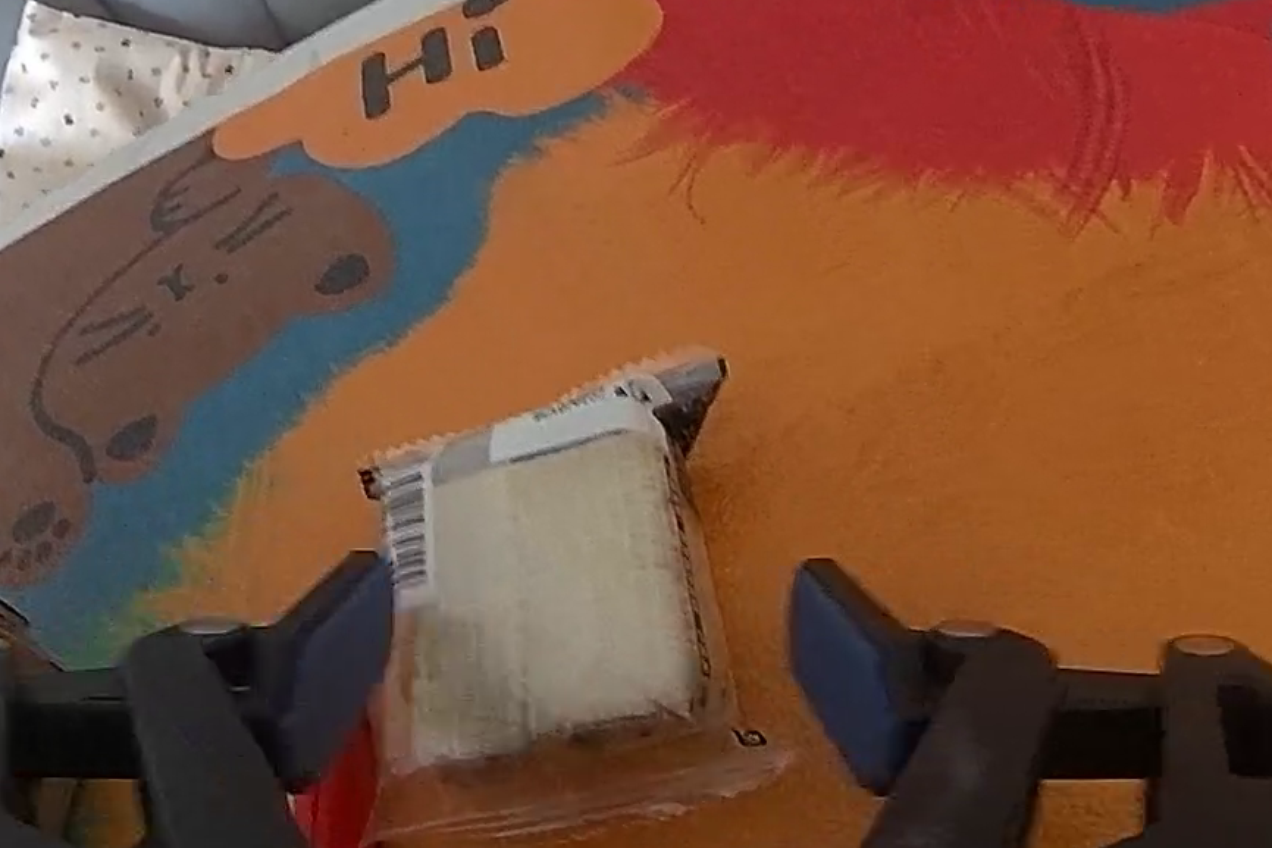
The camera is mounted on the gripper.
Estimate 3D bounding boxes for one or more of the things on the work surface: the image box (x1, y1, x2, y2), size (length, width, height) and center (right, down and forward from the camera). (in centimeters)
clear plastic packet: [361, 351, 787, 838]; [7.8, 5.4, 4.2]; [-0.9, 2.5, 16.9] cm

